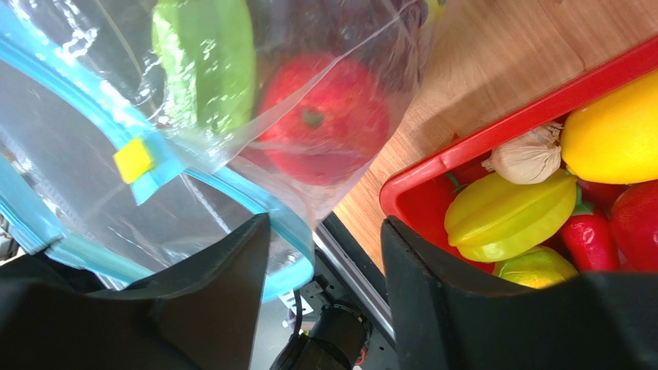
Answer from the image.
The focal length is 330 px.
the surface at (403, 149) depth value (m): 0.31
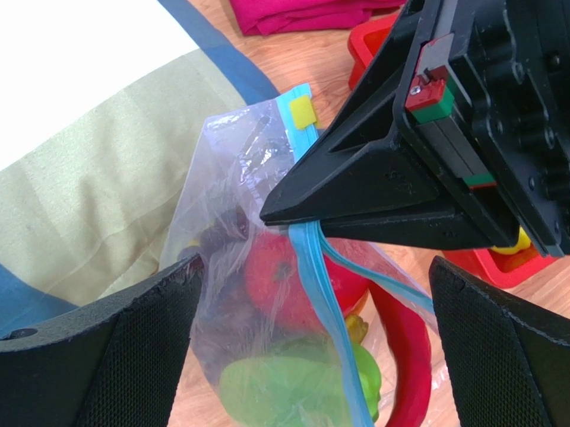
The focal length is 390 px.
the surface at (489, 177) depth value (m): 0.08
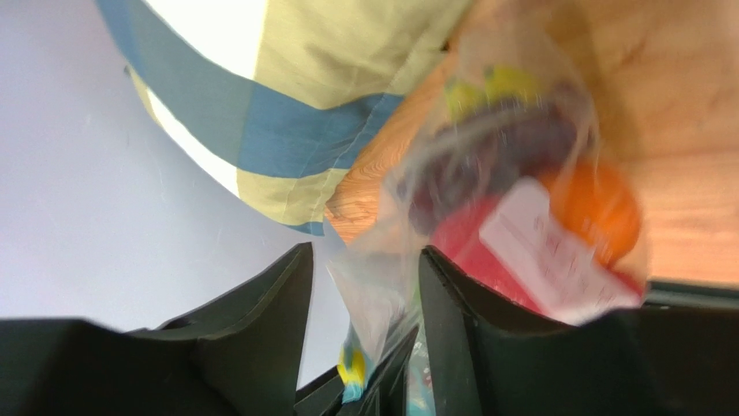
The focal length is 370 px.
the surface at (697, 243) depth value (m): 0.29
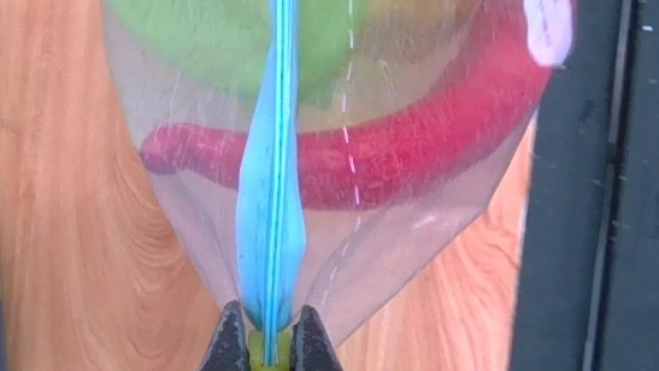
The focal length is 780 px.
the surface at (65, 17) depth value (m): 0.37
